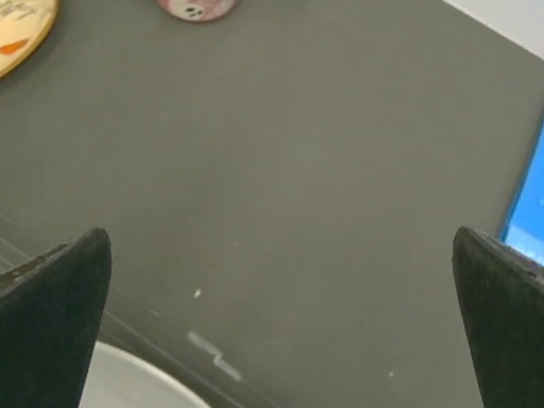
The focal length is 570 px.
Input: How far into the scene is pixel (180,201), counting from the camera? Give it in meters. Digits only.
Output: 0.481
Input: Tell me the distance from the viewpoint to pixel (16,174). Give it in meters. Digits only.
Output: 0.467
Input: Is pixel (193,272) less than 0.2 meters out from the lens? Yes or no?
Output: No.
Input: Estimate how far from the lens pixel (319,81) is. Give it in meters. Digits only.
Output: 0.539
